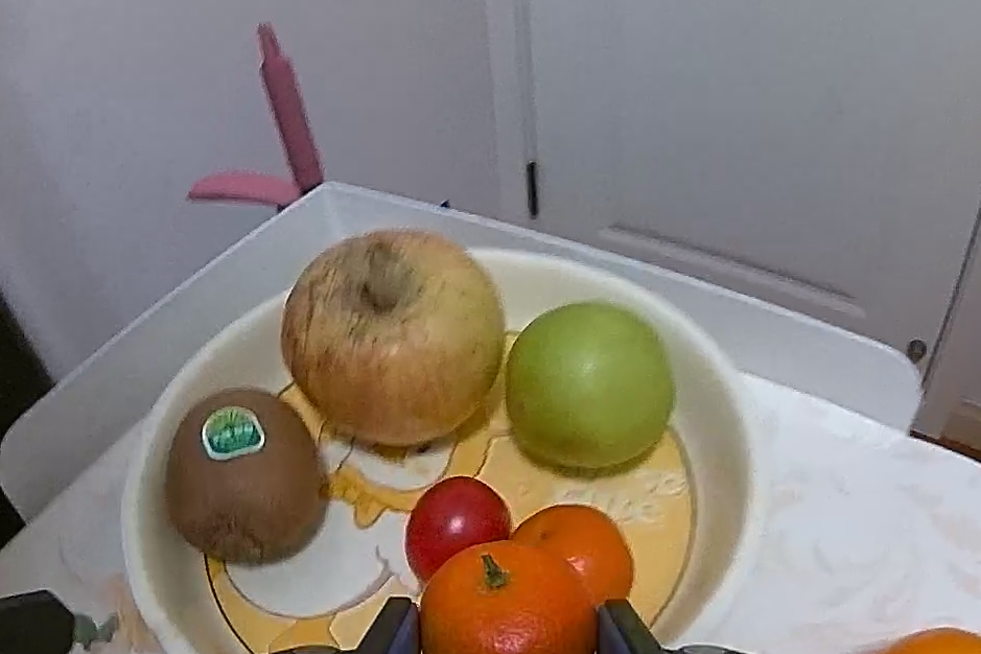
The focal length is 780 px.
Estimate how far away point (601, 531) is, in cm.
20.4
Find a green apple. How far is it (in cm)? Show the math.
Location: (587, 381)
Opposite edges: (590, 302), (590, 469)
Span in pixels = 469 − 302 = 167 px
Real span ≈ 5.1 cm
Distance = focal length × real span ÷ span in pixels = 780 × 5.1 ÷ 167 = 23.8 cm
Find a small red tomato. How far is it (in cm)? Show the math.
Location: (460, 513)
Opposite edges: (405, 546), (498, 496)
Span in pixels = √((498 − 405)² + (546 − 496)²) = 106 px
Real span ≈ 2.9 cm
Distance = focal length × real span ÷ span in pixels = 780 × 2.9 ÷ 106 = 21.3 cm
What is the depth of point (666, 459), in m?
0.256
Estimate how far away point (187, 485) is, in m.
0.218
